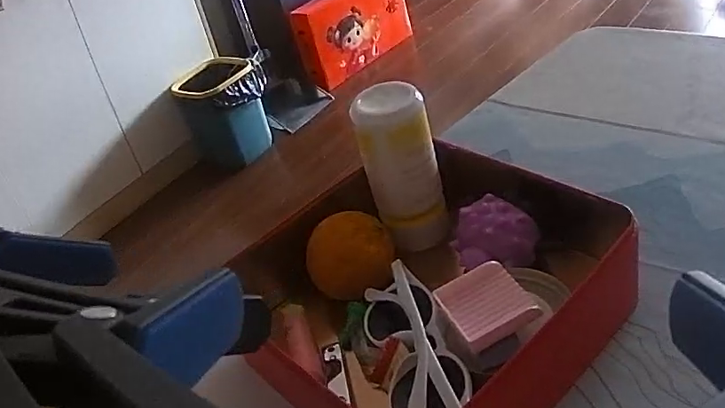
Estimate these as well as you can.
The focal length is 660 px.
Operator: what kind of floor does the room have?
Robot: shiny brown wood planks
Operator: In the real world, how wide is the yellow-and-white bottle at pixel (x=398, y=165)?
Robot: 4.4 centimeters
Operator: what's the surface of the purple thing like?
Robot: it's covered in rounded bumps.
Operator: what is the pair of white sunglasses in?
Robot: the sunglasses are in the open red box with a bunch of other items.
